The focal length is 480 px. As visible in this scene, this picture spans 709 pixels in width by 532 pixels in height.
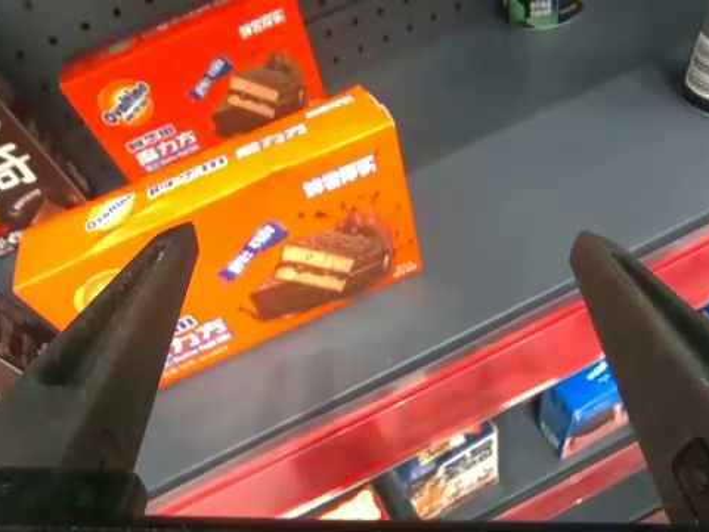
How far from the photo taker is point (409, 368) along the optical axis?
24.8 centimetres

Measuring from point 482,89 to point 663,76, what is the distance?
127 mm

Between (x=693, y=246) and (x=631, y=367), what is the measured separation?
20.8 cm

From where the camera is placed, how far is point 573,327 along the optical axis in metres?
0.256

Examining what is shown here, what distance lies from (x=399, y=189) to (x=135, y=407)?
173 millimetres

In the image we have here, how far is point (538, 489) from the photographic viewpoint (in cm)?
58.4

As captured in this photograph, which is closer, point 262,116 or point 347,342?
point 347,342

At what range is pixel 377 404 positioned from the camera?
0.243 metres

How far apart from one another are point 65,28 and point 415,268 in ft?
0.996

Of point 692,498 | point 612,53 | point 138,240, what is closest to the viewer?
point 692,498

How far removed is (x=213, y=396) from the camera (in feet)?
0.858

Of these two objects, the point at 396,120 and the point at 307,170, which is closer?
the point at 307,170

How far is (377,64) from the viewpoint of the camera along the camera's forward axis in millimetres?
446

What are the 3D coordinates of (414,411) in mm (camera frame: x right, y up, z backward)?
(31, -74, -247)

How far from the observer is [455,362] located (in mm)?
247

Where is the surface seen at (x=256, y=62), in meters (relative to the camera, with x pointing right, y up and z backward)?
(-0.075, 0.155, -0.368)

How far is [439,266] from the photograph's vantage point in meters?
0.285

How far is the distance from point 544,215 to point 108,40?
335mm

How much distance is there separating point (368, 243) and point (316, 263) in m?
0.029

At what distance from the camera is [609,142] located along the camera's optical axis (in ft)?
1.052

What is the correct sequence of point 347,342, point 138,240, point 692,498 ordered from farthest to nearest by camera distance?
point 347,342 > point 138,240 > point 692,498

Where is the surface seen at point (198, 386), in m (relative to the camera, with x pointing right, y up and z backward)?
(-0.087, -0.067, -0.268)

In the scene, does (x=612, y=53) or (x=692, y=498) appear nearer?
(x=692, y=498)
